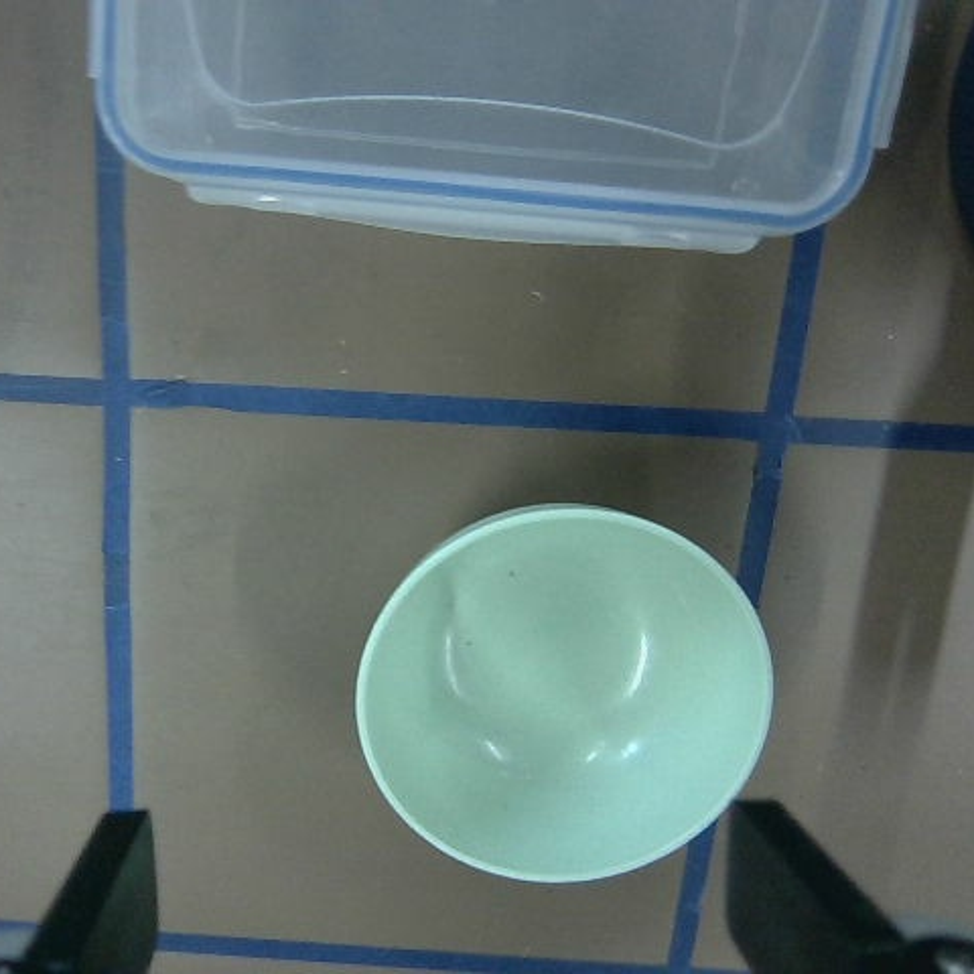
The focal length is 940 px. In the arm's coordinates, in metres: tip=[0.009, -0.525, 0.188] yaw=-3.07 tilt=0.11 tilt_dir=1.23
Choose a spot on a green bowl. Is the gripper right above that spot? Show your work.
Green bowl: pixel (567, 674)
Going straight down, the gripper lands at: (422, 577)
Gap right in the image ≈ 0.055 m
Gap up in the image ≈ -0.055 m
Image right, in the arm's axes = (cos(yaw), sin(yaw)) = (cos(-3.07), sin(-3.07)) = (-0.997, -0.072)
Image up, in the arm's axes = (-sin(yaw), cos(yaw)) = (0.072, -0.997)
Move = gap right × image right + gap up × image up = 0.055 × (-0.997, -0.072) + (-0.055) × (0.072, -0.997) = (-0.059, 0.051) m
New position = tip + move = (0.009, -0.525) + (-0.059, 0.051) = (-0.050, -0.474) m
Length of the move = √((-0.059)² + 0.051²) = 0.078 m
Lined up (within 0.02 m)? 0.078 ≥ 0.02, so no
